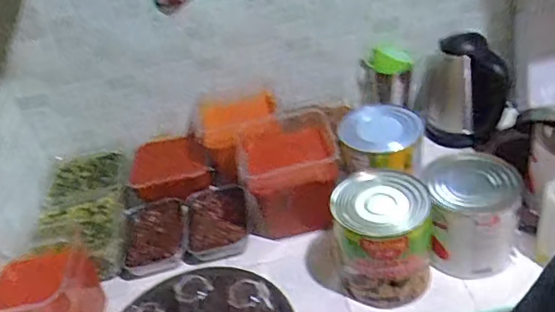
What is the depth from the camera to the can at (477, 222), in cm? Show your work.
Opposite edges: (471, 151), (471, 278)
True size parallel to the image plane ~ 21.9 cm
Size in pixels = 278 - 151 = 127 px
Focal length ~ 510 px
Depth = focal length * true size / size in pixels = 510 * 21.9 / 127 = 87.9 cm
